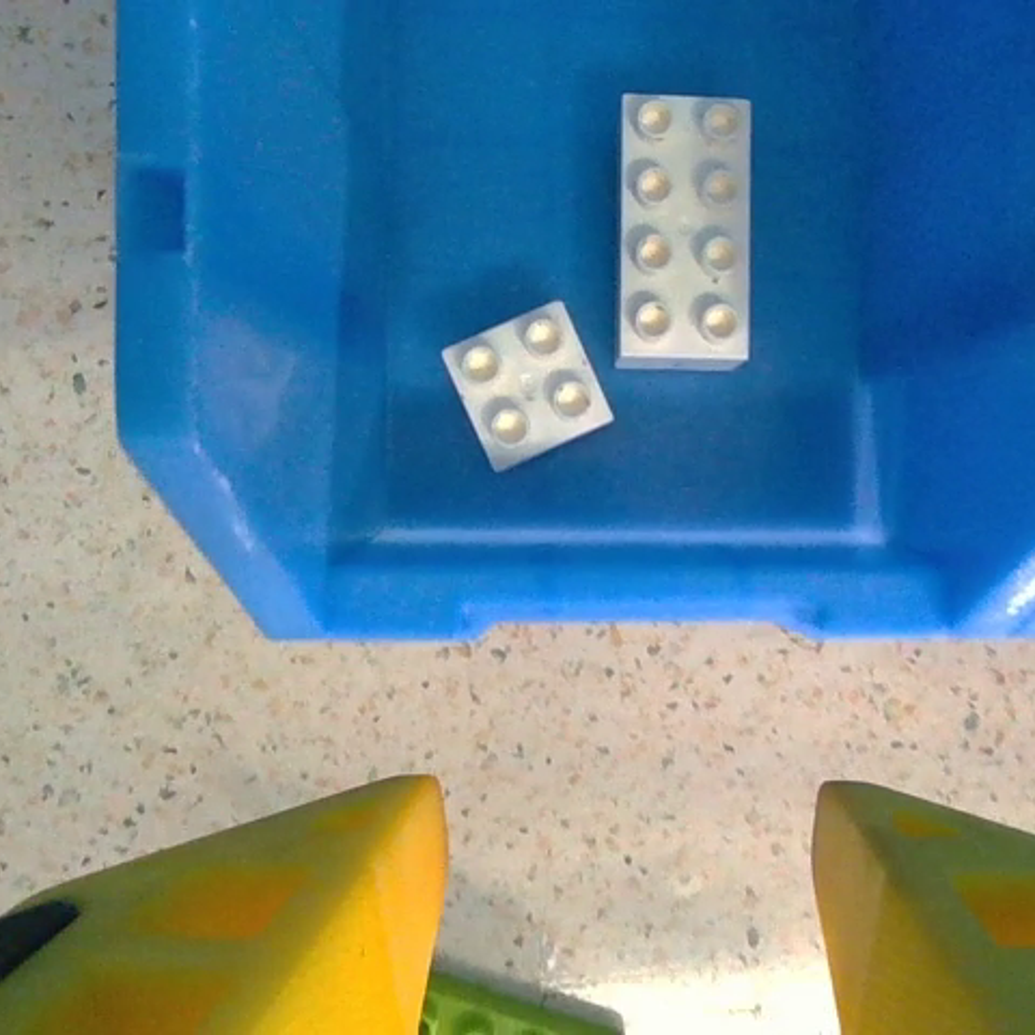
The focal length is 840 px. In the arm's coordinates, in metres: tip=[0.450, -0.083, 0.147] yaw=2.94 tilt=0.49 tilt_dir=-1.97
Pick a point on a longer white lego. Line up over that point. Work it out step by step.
Longer white lego: at (686, 145)
Going straight down, the gripper lands at: (579, 648)
Error right in the picture: about 0.025 m
Error up in the picture: about 0.124 m
Picture right, in the arm's axes = (cos(yaw), sin(yaw)) = (cos(2.94), sin(2.94)) = (-0.980, 0.200)
Picture up, in the arm's axes = (-sin(yaw), cos(yaw)) = (-0.200, -0.980)
Move = error right * picture right + error up * picture up = 0.025 * (-0.980, 0.200) + 0.124 * (-0.200, -0.980) = (-0.049, -0.117) m
New position = tip + move = (0.450, -0.083) + (-0.049, -0.117) = (0.401, -0.200) m
Length of the move = sqrt((-0.049)^2 + (-0.117)^2) = 0.127 m
Lined up before moving (within 0.02 m)? 0.127 >= 0.02, so no
